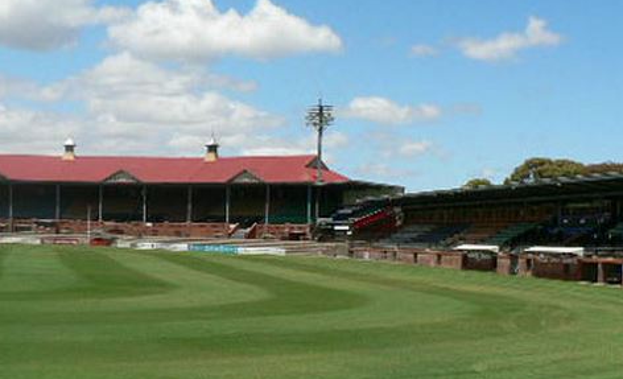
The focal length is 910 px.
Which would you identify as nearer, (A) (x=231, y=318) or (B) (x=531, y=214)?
(A) (x=231, y=318)

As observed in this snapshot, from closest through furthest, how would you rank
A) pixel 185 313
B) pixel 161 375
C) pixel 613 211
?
pixel 161 375 → pixel 185 313 → pixel 613 211

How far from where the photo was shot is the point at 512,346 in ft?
64.3

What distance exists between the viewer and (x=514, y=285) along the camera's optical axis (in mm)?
40845

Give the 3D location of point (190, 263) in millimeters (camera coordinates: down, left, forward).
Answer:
(4223, 6878, 52964)

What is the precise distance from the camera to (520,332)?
22.3 m

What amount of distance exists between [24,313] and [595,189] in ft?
139

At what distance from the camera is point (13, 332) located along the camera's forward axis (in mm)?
20261

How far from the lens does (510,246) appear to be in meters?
60.3

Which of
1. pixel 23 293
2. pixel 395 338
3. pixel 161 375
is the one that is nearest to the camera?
pixel 161 375

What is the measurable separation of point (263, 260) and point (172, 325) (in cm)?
3746

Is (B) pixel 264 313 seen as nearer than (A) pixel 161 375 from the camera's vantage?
No

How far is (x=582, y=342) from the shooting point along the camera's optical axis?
67.1 ft

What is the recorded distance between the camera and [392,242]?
7752cm

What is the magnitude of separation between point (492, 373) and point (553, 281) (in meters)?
29.8

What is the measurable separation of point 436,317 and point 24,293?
43.2 ft

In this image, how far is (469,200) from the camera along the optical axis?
7282 cm

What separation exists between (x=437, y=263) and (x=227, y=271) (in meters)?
18.4

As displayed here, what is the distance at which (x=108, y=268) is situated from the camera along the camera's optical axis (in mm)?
44629

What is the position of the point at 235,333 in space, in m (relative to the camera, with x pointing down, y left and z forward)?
(3.29, 1.73, 21.15)

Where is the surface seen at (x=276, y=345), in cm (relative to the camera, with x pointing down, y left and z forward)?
(327, 72, 1934)

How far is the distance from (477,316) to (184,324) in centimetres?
857
